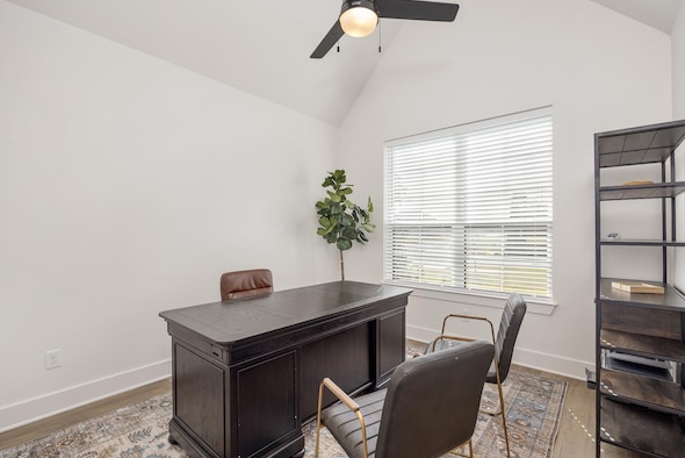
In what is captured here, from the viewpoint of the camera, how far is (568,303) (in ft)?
9.45

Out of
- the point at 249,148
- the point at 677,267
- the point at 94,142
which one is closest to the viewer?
the point at 677,267

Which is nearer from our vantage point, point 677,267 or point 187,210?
point 677,267

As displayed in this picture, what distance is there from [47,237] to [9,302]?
1.60ft

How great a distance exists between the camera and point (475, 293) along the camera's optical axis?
3.44 m

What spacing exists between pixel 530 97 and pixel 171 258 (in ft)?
12.3

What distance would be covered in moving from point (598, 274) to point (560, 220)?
1243 millimetres

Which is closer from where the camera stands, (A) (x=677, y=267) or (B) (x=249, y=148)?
(A) (x=677, y=267)

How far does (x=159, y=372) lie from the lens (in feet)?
9.72

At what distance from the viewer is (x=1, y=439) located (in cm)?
210

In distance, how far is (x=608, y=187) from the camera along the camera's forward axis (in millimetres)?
1839

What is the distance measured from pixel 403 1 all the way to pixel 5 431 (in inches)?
154

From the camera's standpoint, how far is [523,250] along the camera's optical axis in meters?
3.19

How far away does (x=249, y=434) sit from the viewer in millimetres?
1636

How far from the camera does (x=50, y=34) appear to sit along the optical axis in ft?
8.03

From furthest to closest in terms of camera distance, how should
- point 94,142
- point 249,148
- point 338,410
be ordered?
point 249,148
point 94,142
point 338,410

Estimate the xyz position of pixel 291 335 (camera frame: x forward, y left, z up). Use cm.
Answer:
(183, 28, -61)

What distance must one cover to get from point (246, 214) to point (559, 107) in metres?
3.32

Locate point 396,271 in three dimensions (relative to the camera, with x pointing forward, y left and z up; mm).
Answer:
(4238, -725, -567)

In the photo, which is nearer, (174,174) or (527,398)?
(527,398)

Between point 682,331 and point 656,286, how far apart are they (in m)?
0.33

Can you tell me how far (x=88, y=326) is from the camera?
8.57 ft

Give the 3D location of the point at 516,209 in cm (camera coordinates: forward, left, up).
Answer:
(323, -178, 19)
